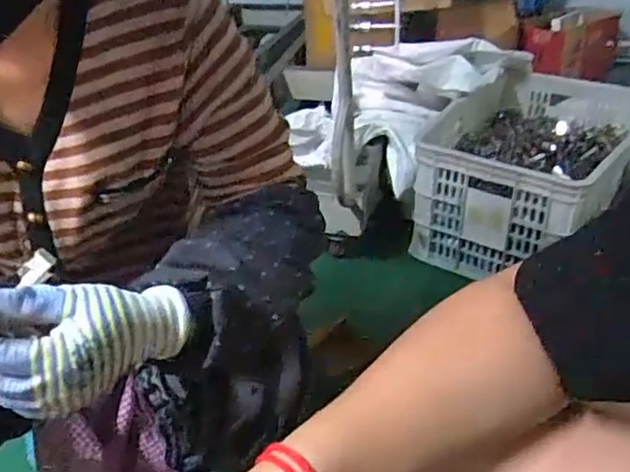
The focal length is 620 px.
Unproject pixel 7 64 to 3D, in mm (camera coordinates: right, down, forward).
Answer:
(-262, -146, 528)

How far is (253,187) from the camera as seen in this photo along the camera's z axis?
0.593 metres

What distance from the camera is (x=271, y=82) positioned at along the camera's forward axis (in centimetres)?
173.9

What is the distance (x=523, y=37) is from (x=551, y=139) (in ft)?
2.234

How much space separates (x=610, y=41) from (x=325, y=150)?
107.7cm

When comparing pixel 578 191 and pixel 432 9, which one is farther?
pixel 432 9

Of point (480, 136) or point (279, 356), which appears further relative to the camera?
point (480, 136)

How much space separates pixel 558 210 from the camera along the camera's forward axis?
3.572 ft

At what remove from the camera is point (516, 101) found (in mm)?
1409

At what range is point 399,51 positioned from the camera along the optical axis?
1335mm

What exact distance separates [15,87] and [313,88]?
4.329ft

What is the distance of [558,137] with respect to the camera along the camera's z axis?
1.375 m

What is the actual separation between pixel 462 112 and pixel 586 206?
0.370 meters

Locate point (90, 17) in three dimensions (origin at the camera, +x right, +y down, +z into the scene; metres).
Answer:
(-0.192, -0.187, 0.532)

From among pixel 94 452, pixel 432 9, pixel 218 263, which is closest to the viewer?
pixel 218 263

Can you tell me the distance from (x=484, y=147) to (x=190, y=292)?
1003 millimetres

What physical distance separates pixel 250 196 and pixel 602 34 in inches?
62.48

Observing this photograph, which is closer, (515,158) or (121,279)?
(121,279)

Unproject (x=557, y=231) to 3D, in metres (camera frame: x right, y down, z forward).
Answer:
(0.427, -0.008, 1.105)

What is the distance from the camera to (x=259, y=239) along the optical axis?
22.17 inches

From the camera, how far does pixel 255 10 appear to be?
2.360 m

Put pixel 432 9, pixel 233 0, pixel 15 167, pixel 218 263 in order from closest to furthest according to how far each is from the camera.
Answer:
1. pixel 218 263
2. pixel 15 167
3. pixel 432 9
4. pixel 233 0

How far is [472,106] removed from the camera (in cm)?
135.3
